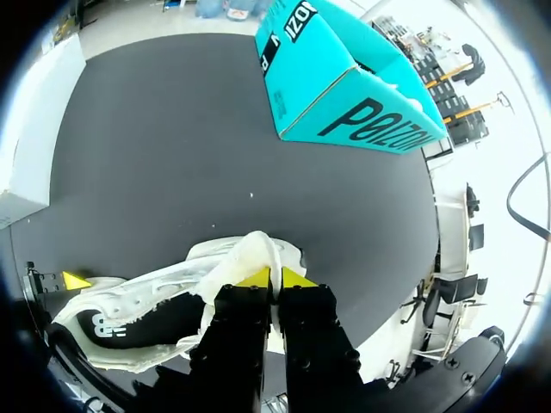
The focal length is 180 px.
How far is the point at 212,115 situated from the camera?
0.217 meters

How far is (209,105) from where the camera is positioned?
0.217 m

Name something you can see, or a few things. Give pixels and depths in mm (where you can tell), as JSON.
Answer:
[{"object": "white tongue", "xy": [255, 249]}, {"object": "shoe", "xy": [146, 301], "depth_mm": 127}]

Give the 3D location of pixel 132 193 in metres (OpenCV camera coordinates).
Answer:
(-0.169, -0.011, 0.163)

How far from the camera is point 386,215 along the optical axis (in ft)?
1.095

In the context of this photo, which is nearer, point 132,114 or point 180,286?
point 180,286

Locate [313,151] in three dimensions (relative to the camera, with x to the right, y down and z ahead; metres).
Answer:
(0.057, -0.082, 0.276)

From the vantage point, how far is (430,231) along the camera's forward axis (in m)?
0.458

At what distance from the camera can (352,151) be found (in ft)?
1.037

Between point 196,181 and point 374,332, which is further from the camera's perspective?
point 374,332

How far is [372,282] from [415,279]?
24.2 cm

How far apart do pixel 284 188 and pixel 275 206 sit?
0.092ft

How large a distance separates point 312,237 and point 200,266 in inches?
6.02

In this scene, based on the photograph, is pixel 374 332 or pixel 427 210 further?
pixel 427 210

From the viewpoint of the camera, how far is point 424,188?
46.6 cm

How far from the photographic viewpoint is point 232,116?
8.99 inches

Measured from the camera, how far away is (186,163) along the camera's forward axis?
0.195m

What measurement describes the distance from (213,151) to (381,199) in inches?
12.76
